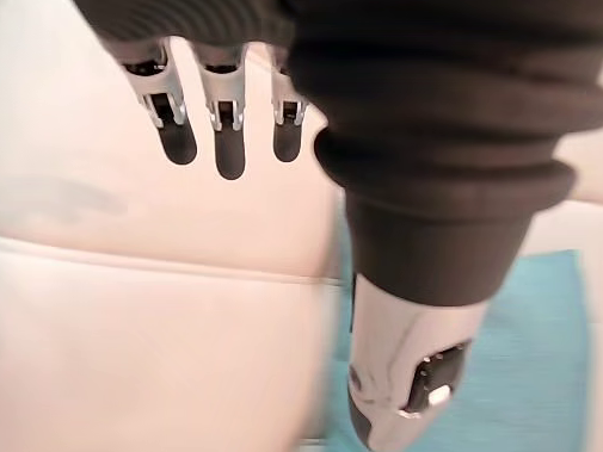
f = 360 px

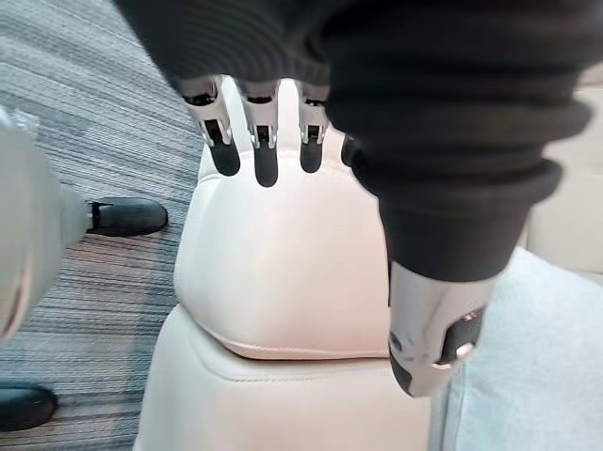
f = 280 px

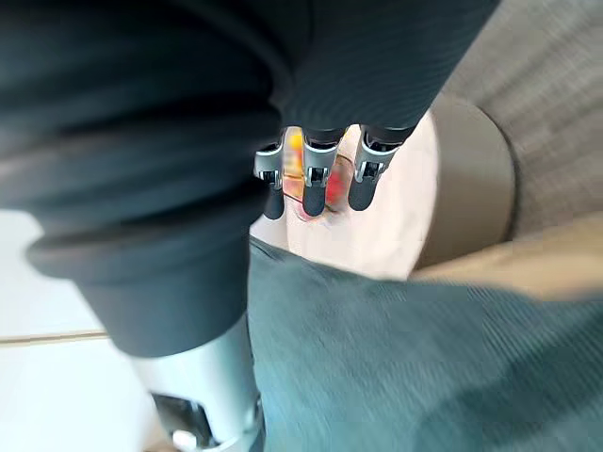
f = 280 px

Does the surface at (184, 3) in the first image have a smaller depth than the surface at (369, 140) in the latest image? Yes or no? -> Yes
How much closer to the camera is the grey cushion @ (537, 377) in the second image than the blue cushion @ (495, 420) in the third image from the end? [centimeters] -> 7.2 cm
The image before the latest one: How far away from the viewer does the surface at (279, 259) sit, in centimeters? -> Approx. 25.5 cm
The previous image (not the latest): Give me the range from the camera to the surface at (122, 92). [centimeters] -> Approx. 54.8 cm
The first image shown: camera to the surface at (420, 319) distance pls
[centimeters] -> Approx. 6.1 cm
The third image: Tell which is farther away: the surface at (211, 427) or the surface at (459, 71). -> The surface at (459, 71)
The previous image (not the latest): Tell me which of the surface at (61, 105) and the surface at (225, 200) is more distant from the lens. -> The surface at (61, 105)
